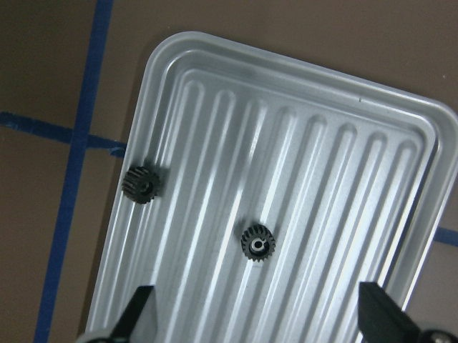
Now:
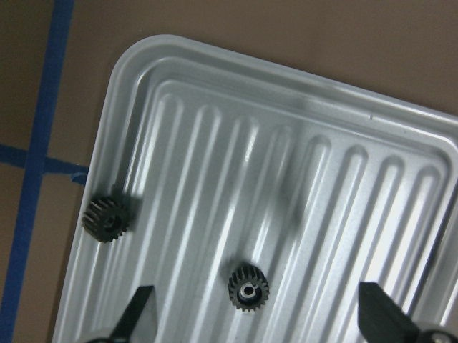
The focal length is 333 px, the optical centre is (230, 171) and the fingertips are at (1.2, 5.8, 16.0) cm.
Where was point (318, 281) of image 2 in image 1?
[315, 238]
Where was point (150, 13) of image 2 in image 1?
[176, 12]
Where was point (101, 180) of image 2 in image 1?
[136, 153]
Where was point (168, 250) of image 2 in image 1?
[191, 212]
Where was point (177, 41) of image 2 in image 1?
[201, 37]
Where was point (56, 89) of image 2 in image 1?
[97, 77]
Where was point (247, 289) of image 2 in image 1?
[257, 243]
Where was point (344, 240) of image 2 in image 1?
[337, 203]
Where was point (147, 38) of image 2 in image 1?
[175, 34]
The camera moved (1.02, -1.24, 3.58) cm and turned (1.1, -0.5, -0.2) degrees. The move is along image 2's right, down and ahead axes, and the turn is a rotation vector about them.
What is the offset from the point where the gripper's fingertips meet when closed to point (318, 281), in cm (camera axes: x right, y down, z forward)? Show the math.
In image 1: (315, 238)
Lens distortion: small
Corrected for the turn = (315, 238) rotated by (-1.1, 0.5, 0.2) degrees = (318, 245)
Disparity in y = 245 − 281 = -36 px
Pixels from centre = 245 − 171 = 74 px
Depth = (focal length × move down − pixels from centre × move ahead) / disparity = (333 × (-1.24) − 74 × 3.58) / (-36) = (-412.92 − 264.92) / (-36) = -677.84 / (-36) = 18.8 cm
Right of the camera = (x − centre x) × depth / focal length = (318 − 230) × 18.8 / 333 = 5.0 cm
Down from the camera = (y − centre y) × depth / focal length = (281 − 171) × 18.8 / 333 = 6.2 cm
Offset = (right, down, depth) − fingertips = (5.0, 6.2, 18.8) − (1.2, 5.8, 16.0) = (3.8, 0.4, 2.8) cm
Would closing now pinch that exact spot? no
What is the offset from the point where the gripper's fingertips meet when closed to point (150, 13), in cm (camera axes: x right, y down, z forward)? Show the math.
In image 1: (176, 12)
Lens distortion: small
Corrected for the turn = (176, 12) rotated by (-1.1, 0.5, 0.2) degrees = (180, 20)
Disparity in x = 180 − 150 = 30 px
Pixels from centre = 180 − 230 = -50 px
Depth = (focal length × move right − pixels from centre × move ahead) / disparity = (333 × 1.02 − (-50) × 3.58) / 30 = (339.66 − (-179)) / 30 = 518.66 / 30 = 17.3 cm
Right of the camera = (x − centre x) × depth / focal length = (150 − 230) × 17.3 / 333 = -4.2 cm
Down from the camera = (y − centre y) × depth / focal length = (13 − 171) × 17.3 / 333 = -8.2 cm
Offset = (right, down, depth) − fingertips = (-4.2, -8.2, 17.3) − (1.2, 5.8, 16.0) = (-5.4, -14.0, 1.3) cm
Would closing now pinch that exact spot? no
